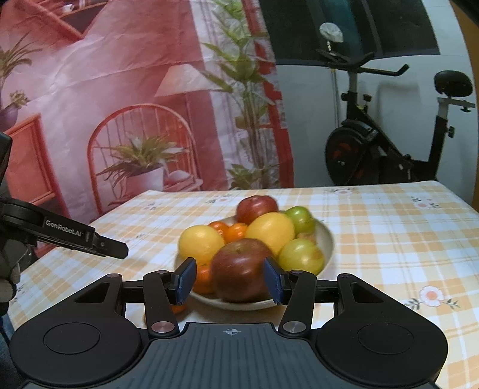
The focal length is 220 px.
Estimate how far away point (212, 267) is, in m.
0.199
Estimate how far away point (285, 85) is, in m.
1.326
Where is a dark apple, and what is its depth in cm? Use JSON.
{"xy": [239, 269], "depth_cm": 18.0}
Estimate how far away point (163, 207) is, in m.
0.538
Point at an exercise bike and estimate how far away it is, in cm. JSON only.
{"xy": [374, 155], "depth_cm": 101.6}
